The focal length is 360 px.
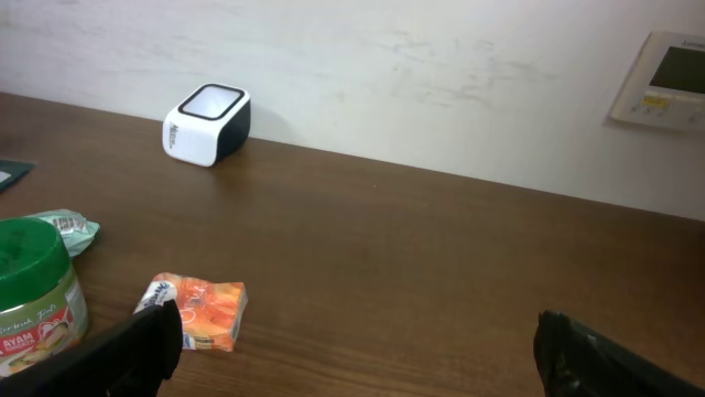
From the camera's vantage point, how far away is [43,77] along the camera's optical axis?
0.638m

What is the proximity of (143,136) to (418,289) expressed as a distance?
50.0 centimetres

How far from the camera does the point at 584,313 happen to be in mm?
363

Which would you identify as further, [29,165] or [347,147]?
[347,147]

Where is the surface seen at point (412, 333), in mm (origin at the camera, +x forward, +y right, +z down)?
(311, 55, 119)

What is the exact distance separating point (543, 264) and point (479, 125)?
0.824 ft

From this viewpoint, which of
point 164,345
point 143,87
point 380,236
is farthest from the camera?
point 143,87

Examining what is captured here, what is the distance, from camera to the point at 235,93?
55.5 centimetres

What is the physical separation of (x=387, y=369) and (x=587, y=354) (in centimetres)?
22.8

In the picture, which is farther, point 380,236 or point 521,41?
point 521,41

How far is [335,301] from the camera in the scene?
331 millimetres

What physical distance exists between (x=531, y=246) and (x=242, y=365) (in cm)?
37.5

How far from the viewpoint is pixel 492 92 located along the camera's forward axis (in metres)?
0.555

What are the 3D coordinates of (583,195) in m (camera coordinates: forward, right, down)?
(0.616, 0.406, -0.002)

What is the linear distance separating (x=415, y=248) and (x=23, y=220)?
351mm

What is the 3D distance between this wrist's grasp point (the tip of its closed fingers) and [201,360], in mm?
217

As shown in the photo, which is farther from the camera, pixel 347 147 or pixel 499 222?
pixel 347 147

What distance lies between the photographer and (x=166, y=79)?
611 mm

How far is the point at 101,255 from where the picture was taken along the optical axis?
13.40 inches

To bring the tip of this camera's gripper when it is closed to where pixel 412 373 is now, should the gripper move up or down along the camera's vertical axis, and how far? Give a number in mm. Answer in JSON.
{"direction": "down", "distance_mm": 102}

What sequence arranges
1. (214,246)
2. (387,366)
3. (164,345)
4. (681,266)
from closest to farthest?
(164,345) < (387,366) < (214,246) < (681,266)

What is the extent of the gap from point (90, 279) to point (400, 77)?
18.69 inches

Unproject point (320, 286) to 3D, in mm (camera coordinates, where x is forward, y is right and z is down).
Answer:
(345, -28, 86)

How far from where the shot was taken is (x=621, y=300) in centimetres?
39.0

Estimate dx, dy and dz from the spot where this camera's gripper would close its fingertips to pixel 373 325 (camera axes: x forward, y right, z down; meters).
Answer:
(0.218, 0.022, 0.078)

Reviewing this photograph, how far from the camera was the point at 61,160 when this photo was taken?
0.480 meters

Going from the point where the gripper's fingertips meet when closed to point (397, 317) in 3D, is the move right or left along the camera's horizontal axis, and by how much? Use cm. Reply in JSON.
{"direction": "right", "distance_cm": 4.4}
